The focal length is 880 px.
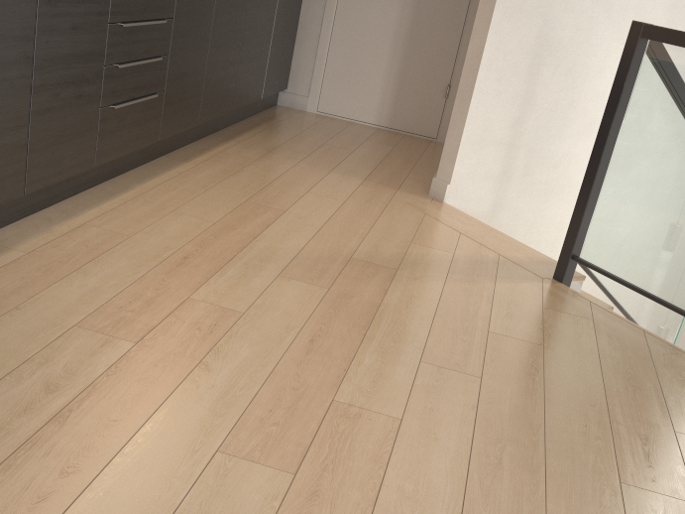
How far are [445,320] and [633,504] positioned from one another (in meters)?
0.99

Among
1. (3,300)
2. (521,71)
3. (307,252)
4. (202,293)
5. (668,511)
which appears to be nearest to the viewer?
(668,511)

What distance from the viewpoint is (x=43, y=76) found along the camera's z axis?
2808 mm

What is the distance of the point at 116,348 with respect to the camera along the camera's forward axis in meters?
2.24

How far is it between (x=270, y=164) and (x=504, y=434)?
2.48 m

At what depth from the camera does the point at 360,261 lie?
10.7 feet

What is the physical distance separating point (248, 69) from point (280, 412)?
10.7ft

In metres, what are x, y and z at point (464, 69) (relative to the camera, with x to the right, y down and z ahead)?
(0.57, -0.88, 4.23)

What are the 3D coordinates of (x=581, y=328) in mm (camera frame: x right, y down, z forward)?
(824, 250, 3067)

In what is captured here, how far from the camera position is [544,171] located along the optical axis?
4.66 m

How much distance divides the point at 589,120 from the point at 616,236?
1.53m

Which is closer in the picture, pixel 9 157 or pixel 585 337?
pixel 9 157

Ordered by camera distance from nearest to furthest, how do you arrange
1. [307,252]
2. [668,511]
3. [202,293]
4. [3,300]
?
[668,511] → [3,300] → [202,293] → [307,252]

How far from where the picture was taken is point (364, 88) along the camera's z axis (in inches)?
232

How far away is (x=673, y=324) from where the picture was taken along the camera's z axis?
13.5ft

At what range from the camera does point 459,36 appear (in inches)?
223

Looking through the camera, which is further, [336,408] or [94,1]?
[94,1]

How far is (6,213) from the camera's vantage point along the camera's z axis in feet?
9.45

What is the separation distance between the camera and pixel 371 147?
5285 millimetres

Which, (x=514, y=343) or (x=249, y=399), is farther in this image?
(x=514, y=343)

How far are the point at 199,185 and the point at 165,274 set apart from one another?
43.2 inches

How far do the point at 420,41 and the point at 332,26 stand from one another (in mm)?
585

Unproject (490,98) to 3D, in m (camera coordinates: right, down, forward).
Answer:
(0.70, -0.75, 4.26)
